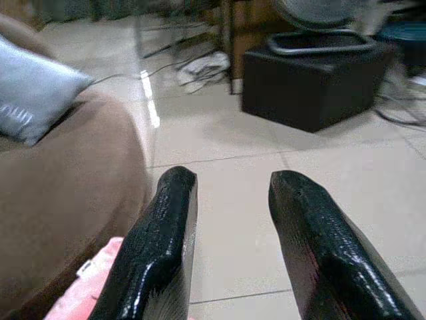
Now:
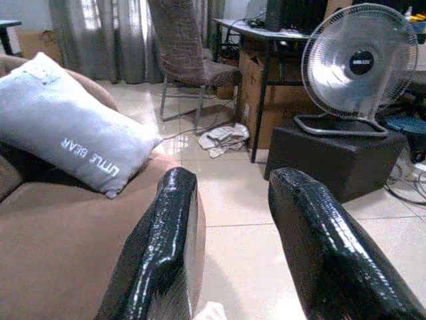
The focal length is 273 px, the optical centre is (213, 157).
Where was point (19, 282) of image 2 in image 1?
out of view
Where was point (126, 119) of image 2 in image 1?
[41, 61]
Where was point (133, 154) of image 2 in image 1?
[48, 98]
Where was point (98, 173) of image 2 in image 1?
[12, 122]
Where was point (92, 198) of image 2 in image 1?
[9, 148]
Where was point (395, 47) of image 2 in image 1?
out of view
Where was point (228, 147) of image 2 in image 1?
[207, 80]
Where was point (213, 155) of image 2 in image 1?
[190, 90]
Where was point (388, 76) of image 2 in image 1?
out of view
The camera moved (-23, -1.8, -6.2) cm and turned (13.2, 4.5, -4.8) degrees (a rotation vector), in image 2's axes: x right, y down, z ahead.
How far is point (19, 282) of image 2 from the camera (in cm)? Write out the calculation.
Same point in image 1: out of view, so can't triangulate
Estimated depth: about 46.7 cm
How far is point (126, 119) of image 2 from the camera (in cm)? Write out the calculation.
Same point in image 1: (41, 61)
Lens distortion: small
Corrected for the turn = (41, 61) rotated by (-13.2, -4.5, 4.8) degrees = (27, 110)
Disparity in x = 27 - 126 = -99 px
Pixels from centre = 27 - 213 = -186 px
Depth = (focal length * move right - pixels from centre * move ahead) / disparity = (273 * (-23) - (-186) * (-6.2)) / (-99) = (-6279 - 1153.2) / (-99) = -7432.2 / (-99) = 75.1 cm
